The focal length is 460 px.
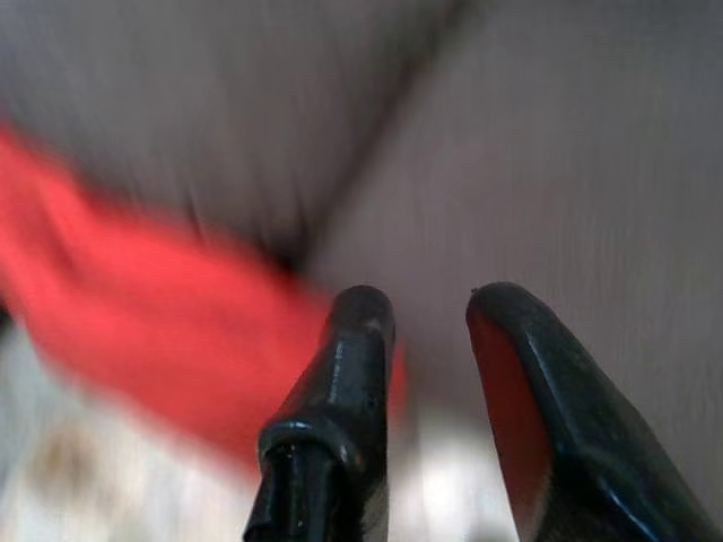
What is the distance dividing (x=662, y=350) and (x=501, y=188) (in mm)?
110

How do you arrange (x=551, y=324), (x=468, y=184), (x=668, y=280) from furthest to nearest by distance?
(x=468, y=184)
(x=668, y=280)
(x=551, y=324)

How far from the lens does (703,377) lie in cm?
20.5

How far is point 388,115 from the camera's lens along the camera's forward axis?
0.28 meters

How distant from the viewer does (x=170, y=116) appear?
226 mm

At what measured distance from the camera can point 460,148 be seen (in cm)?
26.0

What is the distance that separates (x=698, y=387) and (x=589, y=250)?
0.08 meters

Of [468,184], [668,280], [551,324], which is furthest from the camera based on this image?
[468,184]

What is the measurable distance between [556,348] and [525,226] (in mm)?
180

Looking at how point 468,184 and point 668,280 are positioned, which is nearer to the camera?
point 668,280

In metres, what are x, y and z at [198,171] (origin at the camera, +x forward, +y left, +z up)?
(0.240, 0.084, 0.051)

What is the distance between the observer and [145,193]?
0.25m

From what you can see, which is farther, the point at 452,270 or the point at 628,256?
the point at 452,270

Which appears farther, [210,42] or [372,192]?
[372,192]

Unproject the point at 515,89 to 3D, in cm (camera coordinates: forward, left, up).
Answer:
(25.5, -8.9, 10.0)

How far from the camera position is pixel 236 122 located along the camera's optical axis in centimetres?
23.1

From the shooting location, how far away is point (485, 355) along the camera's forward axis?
8.6 cm

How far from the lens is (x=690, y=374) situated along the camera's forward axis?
0.678 ft

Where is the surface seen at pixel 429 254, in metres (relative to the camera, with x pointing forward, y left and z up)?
(0.263, -0.041, 0.007)

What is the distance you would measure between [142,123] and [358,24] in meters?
0.12

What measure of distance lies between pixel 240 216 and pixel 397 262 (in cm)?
9.6

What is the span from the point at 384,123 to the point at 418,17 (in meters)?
0.06

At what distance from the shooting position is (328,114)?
0.25m
